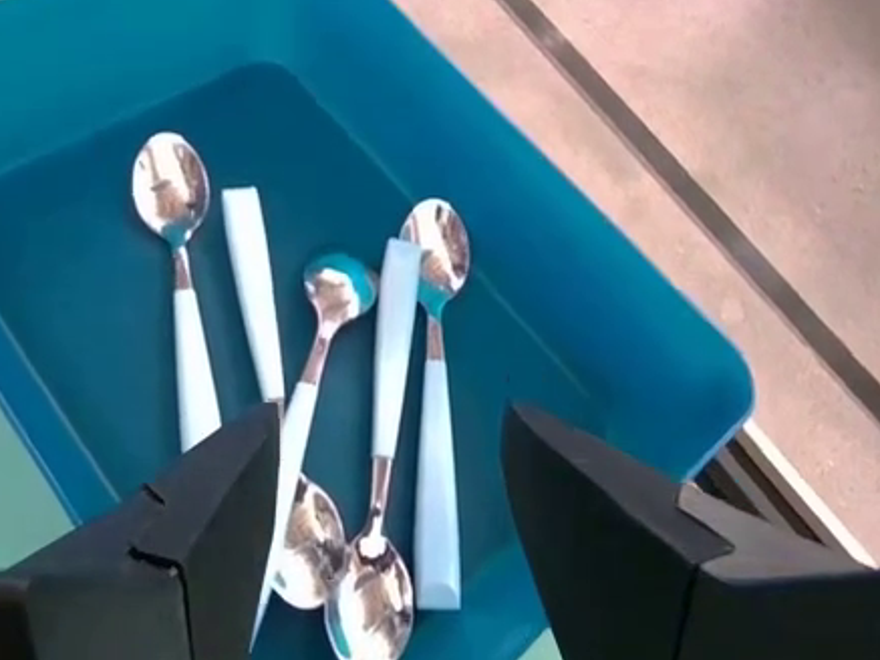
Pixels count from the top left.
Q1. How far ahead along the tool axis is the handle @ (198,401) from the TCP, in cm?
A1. 11.0

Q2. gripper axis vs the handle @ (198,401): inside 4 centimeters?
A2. No

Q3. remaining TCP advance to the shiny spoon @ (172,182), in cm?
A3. 16.8

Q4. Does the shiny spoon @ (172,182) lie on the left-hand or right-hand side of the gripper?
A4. left

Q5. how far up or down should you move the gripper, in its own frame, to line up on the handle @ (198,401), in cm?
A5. down: 4.9

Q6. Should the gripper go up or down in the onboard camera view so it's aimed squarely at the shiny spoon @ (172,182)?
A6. up

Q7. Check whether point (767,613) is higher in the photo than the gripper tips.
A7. No

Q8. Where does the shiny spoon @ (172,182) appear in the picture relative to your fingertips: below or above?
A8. Above

